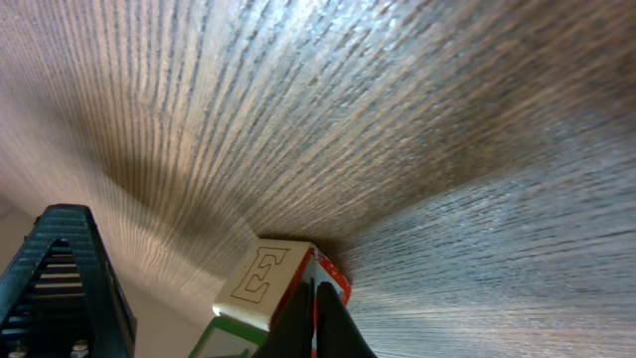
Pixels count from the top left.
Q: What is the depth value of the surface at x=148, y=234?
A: Roughly 8.5 in from the viewpoint.
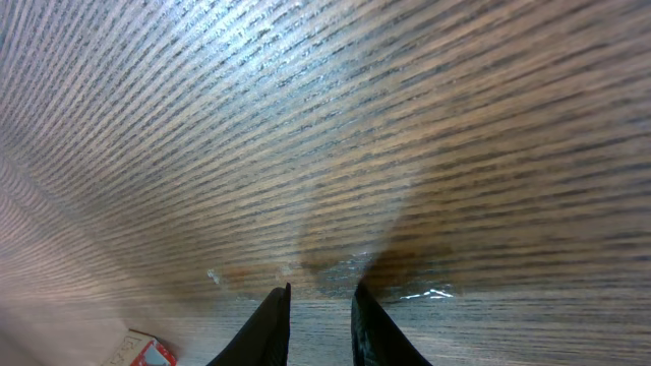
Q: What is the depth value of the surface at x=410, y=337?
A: Roughly 3.9 in from the viewpoint.
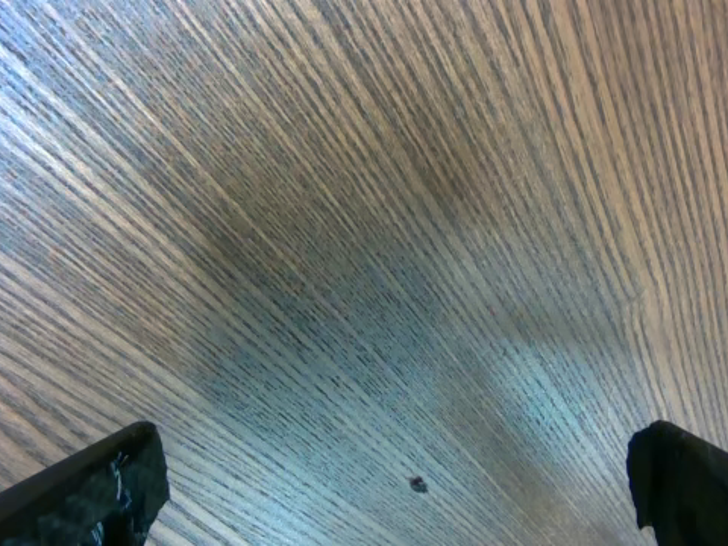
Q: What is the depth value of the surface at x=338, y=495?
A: Roughly 5.4 in from the viewpoint.
